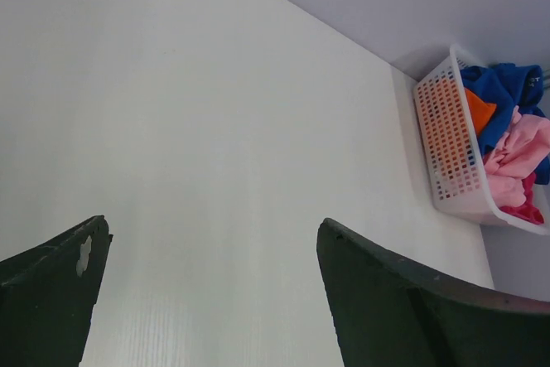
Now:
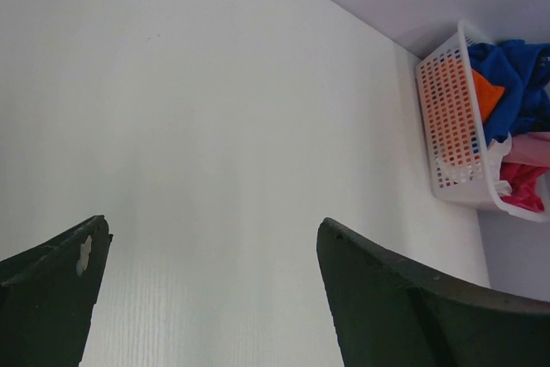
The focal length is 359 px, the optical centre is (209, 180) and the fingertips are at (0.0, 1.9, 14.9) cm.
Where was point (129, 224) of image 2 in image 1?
[132, 228]
